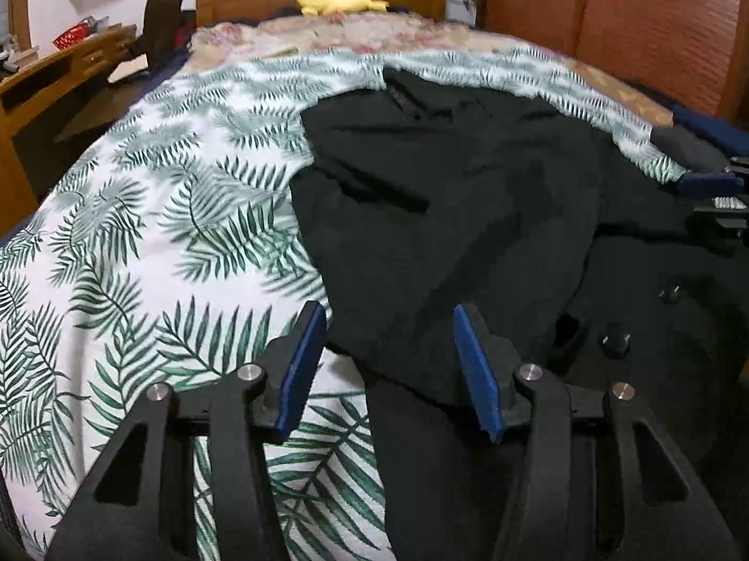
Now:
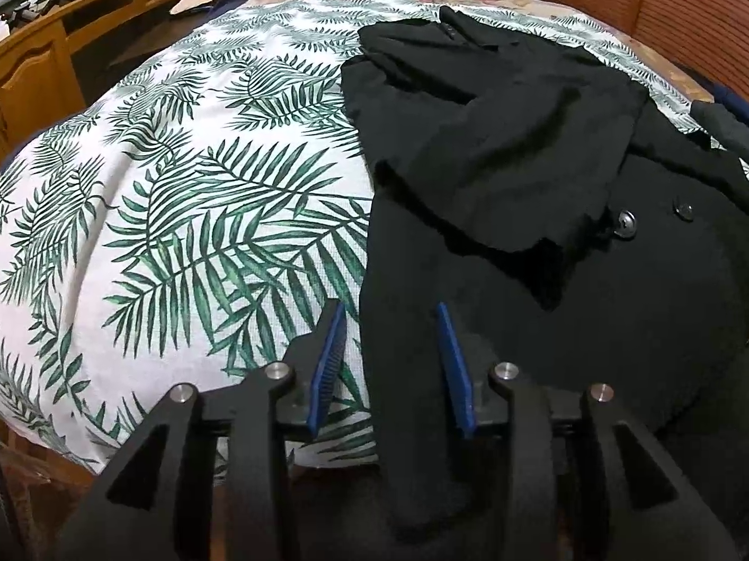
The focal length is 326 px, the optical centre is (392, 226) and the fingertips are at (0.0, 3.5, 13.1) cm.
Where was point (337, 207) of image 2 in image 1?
[330, 413]
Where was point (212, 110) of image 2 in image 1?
[157, 244]
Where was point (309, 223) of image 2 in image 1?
[308, 442]
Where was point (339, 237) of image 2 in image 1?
[345, 457]
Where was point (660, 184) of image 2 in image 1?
[638, 264]
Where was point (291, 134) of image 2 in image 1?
[250, 289]
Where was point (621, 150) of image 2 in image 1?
[590, 233]
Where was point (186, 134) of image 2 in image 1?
[135, 286]
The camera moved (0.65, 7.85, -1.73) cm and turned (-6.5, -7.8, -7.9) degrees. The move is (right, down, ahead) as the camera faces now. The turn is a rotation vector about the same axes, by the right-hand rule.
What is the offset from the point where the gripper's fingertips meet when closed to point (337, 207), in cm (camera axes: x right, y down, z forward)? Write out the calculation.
Match in image 1: (330, 413)
Lens distortion: too large to triangulate
Depth ≈ 16.3 cm
Right of the camera = (x - centre x) · depth / focal length = (337 - 392) · 16.3 / 326 = -2.8 cm
Down from the camera = (y - centre y) · depth / focal length = (207 - 226) · 16.3 / 326 = -0.9 cm
Offset = (right, down, depth) - fingertips = (-2.8, -0.9, 16.3) - (0.0, 3.5, 13.1) = (-2.8, -4.4, 3.2) cm
Between the fingers? no
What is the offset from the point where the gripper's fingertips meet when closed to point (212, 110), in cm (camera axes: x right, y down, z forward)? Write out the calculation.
Match in image 1: (157, 244)
Lens distortion: too large to triangulate
Depth ≈ 26.7 cm
Right of the camera ≈ -17.4 cm
Down from the camera ≈ -11.2 cm
Offset = (right, down, depth) - fingertips = (-17.4, -11.2, 26.7) - (0.0, 3.5, 13.1) = (-17.4, -14.7, 13.6) cm
Between the fingers? no
